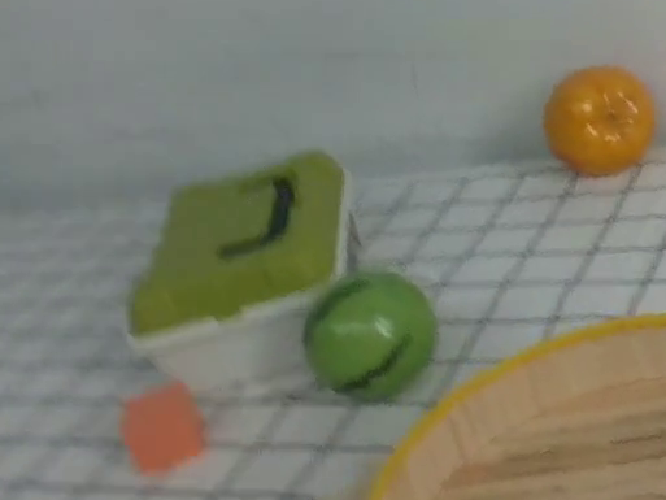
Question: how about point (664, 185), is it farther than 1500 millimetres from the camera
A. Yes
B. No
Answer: B

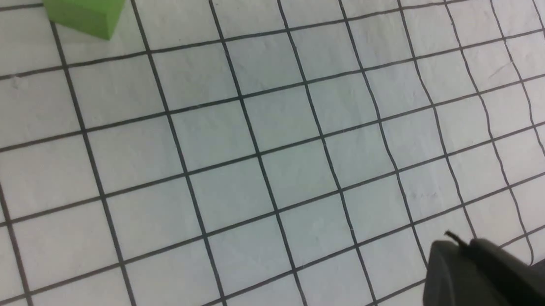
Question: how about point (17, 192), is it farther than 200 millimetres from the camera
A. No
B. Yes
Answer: B

